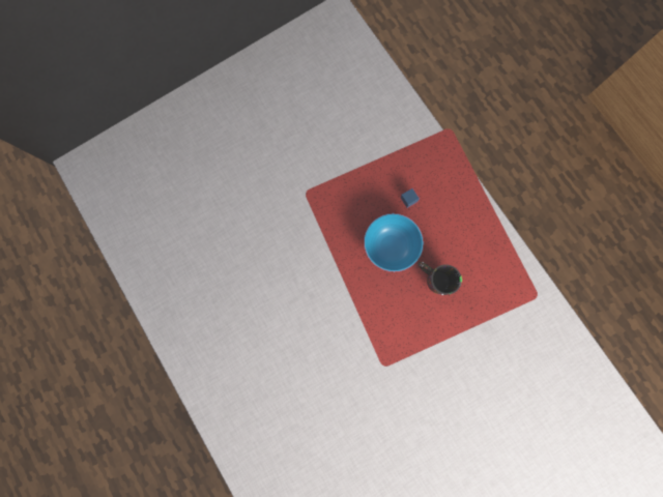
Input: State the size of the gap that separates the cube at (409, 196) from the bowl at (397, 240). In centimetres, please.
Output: ~4.2 cm.
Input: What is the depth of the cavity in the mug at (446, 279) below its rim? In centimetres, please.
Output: ~8.2 cm.
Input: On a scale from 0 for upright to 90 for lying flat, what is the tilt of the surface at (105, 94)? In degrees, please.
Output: ~0 deg.
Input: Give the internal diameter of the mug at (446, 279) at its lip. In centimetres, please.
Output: ~6.4 cm.
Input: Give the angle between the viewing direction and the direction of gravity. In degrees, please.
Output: ~9 deg.
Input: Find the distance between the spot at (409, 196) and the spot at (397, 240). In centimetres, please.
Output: ~11.7 cm.
